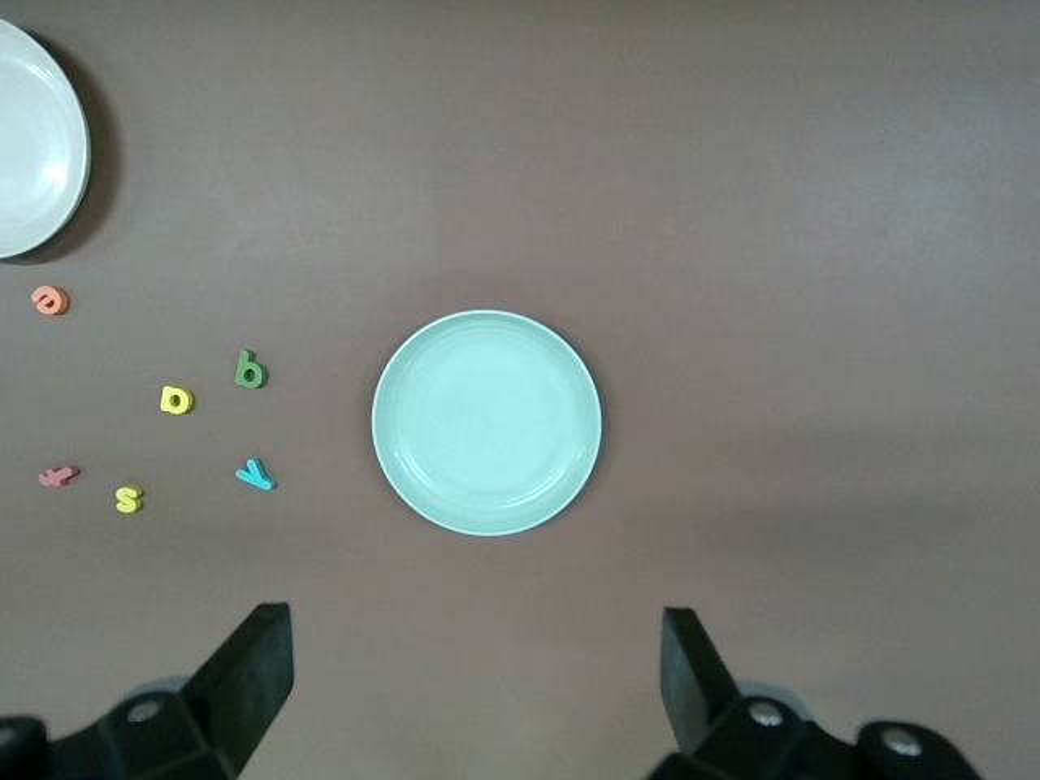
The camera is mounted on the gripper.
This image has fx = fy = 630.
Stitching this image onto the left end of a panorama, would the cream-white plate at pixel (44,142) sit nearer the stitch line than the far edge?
no
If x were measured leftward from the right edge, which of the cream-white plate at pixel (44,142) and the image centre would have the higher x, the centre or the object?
the object
